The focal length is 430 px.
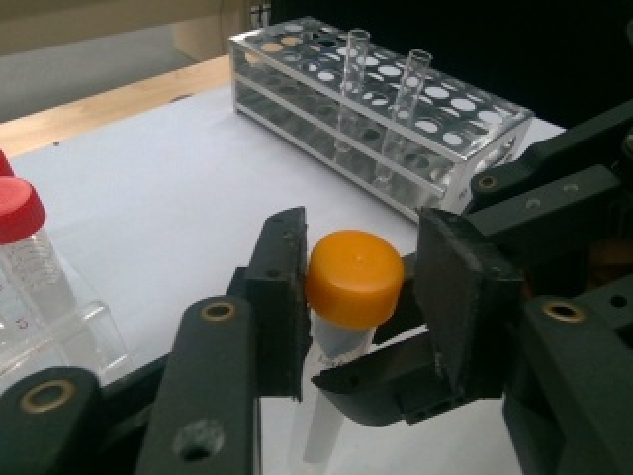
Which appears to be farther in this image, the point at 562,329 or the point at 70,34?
the point at 70,34

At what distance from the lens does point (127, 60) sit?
2.062 meters

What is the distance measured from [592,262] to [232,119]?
356mm

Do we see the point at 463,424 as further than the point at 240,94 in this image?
No

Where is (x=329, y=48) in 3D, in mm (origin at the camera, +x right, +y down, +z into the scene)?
(12, -167, 379)

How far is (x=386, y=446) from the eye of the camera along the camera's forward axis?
0.209 metres

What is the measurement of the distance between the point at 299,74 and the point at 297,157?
0.234 feet

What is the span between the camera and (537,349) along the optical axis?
0.203 feet

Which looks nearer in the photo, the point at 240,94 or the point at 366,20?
the point at 240,94

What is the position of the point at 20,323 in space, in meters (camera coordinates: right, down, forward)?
(-0.113, 0.033, 0.163)

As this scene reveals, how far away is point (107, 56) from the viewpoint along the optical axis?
2.080 m

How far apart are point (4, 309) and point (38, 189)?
0.192 metres

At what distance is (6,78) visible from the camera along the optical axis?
1852 mm

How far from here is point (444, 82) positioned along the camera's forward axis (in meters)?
0.342

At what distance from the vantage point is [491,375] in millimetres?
77

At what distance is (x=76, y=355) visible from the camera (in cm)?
17.4

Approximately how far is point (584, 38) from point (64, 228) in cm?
89.4

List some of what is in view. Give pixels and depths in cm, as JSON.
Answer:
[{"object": "tube", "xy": [335, 343], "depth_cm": 9.9}, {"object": "orange cap", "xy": [355, 278], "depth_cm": 9.0}]
